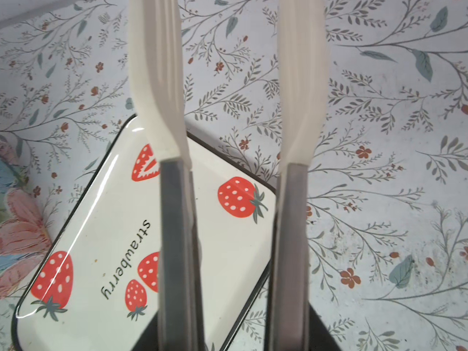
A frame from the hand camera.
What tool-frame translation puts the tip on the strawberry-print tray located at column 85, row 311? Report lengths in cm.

left by 19.8; down by 22.2; forward by 14.5

